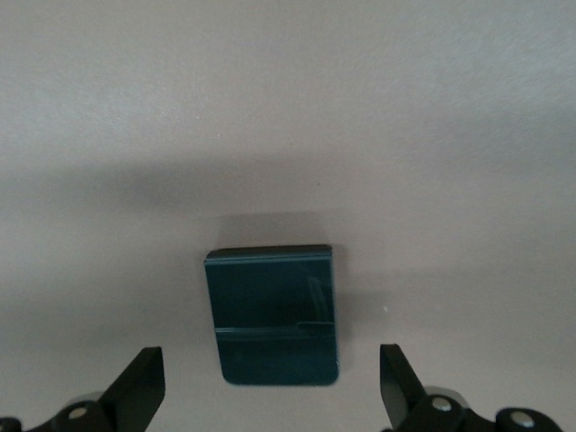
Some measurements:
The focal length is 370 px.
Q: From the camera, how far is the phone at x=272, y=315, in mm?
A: About 204 mm
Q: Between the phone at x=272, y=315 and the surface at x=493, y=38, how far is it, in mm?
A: About 180 mm
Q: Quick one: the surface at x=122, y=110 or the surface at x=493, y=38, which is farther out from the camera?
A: The surface at x=122, y=110
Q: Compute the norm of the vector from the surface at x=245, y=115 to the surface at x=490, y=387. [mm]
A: About 216 mm
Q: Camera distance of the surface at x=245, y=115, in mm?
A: About 199 mm
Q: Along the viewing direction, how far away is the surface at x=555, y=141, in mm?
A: About 181 mm
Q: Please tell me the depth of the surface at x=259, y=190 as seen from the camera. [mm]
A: About 208 mm
